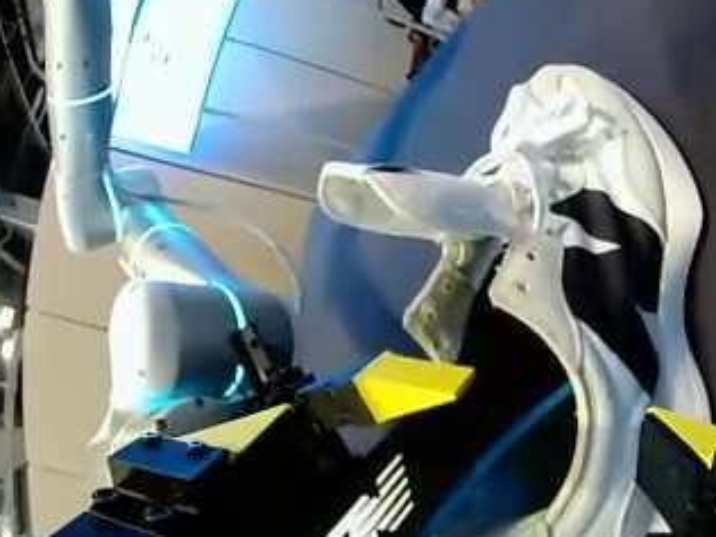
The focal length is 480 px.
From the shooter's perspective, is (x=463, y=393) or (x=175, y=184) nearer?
(x=463, y=393)

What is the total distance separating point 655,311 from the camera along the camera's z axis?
0.183 metres

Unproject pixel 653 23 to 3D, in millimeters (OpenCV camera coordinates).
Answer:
(186, -162, 239)

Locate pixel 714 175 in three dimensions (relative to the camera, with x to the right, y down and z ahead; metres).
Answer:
(0.178, -0.046, 0.190)

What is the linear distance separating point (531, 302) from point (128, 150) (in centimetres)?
228.9

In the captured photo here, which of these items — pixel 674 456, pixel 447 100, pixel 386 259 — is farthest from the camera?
pixel 386 259

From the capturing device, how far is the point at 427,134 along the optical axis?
22.36 inches

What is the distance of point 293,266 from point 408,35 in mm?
1632

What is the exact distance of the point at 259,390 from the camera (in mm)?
221

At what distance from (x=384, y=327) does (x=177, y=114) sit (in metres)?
1.689

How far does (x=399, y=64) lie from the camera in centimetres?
274.3

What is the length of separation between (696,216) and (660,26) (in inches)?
5.60

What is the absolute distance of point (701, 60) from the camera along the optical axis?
0.201 metres

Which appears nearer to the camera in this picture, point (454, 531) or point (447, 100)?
point (454, 531)

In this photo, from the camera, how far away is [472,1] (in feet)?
6.694

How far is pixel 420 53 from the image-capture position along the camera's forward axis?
105.86 inches

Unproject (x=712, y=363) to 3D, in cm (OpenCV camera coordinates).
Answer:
(16.3, 4.9, 17.7)

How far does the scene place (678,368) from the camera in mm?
179

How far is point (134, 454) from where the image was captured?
0.084m

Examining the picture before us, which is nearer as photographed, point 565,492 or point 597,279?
point 565,492

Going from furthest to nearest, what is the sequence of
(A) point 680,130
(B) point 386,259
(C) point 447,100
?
(B) point 386,259, (C) point 447,100, (A) point 680,130

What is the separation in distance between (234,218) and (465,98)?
6.228ft

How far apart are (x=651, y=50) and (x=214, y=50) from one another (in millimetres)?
1935
